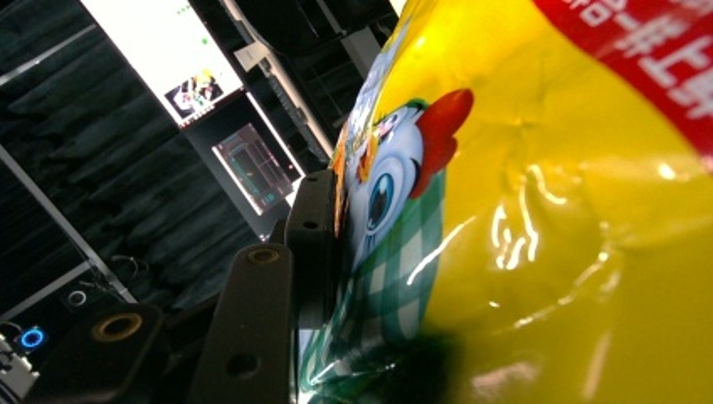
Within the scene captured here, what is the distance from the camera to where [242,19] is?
1032 mm

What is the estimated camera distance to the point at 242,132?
67.62 inches

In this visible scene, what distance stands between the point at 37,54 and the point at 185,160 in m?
0.952

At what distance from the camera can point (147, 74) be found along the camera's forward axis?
5.163 feet

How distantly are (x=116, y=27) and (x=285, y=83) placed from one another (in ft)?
2.560

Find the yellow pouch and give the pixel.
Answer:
[538, 219]

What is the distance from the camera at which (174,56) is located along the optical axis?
1561 millimetres

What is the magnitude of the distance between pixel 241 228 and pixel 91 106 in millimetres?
1091

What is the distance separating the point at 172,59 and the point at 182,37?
0.339 feet

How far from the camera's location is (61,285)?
215.5 cm

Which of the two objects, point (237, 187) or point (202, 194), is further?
point (202, 194)

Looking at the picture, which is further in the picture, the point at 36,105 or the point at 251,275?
the point at 36,105

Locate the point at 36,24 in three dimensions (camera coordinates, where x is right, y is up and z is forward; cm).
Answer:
(-174.7, 97.1, 198.4)

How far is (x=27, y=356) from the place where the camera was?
202.9 centimetres

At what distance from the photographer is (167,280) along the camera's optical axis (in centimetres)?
229.4

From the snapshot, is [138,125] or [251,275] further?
[138,125]

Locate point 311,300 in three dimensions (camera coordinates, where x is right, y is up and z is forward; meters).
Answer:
(-0.012, -0.026, 0.098)

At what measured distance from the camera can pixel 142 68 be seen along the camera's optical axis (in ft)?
5.118
